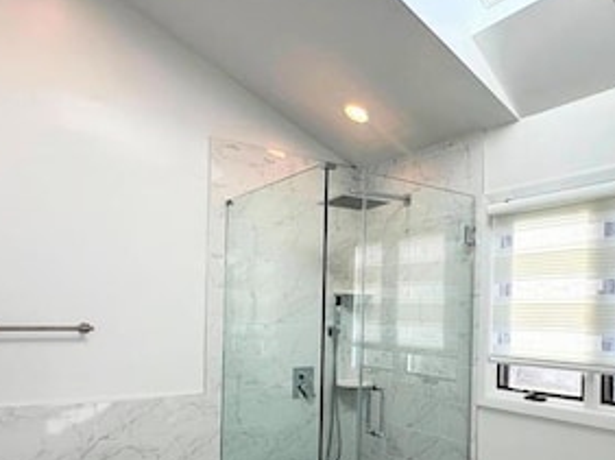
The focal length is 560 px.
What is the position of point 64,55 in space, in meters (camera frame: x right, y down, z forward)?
(-1.05, -0.77, 3.16)

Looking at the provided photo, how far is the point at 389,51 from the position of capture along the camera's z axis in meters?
2.59

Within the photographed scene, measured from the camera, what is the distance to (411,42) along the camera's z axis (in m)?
2.47

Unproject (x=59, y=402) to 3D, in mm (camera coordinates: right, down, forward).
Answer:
(-1106, 841, 2921)

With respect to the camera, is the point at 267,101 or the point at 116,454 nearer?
the point at 116,454

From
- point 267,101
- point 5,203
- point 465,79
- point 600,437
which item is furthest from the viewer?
point 267,101

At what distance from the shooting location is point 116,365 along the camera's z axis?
10.00ft

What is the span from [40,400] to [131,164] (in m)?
1.21

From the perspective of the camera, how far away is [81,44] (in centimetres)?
321

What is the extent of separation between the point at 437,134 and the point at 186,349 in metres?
1.76

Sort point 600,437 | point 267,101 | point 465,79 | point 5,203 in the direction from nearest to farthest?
point 600,437 < point 465,79 < point 5,203 < point 267,101

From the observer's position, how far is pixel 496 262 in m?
2.58

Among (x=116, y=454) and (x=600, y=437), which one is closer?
(x=600, y=437)

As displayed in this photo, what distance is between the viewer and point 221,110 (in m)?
3.44

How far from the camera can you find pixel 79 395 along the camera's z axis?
2.96 m

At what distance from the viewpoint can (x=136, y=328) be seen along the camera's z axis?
311cm

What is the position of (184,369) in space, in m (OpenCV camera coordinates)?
(-0.62, 0.77, 3.18)

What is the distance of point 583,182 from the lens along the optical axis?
84.9 inches

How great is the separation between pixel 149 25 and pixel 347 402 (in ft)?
7.15

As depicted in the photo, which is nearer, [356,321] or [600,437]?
[600,437]

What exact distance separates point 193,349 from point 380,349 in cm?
105

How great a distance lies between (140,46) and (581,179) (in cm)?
231

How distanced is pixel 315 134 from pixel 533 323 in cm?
184
